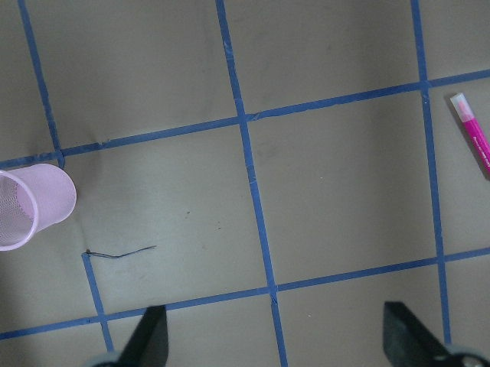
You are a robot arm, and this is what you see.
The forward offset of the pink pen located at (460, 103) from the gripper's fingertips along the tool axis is 12 in.
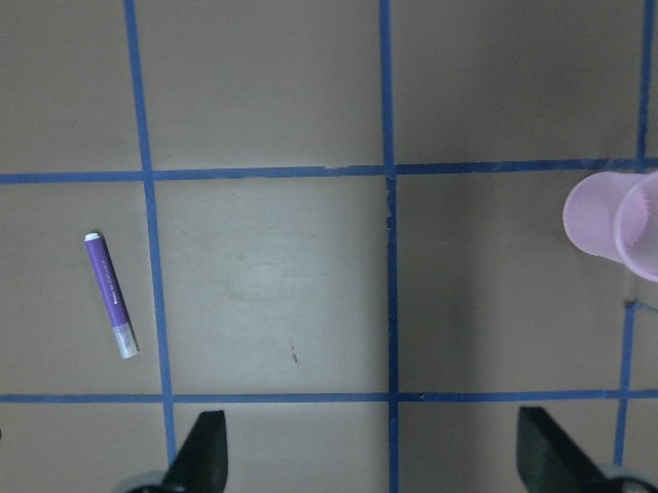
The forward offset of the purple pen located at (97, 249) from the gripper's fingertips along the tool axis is 13 in.
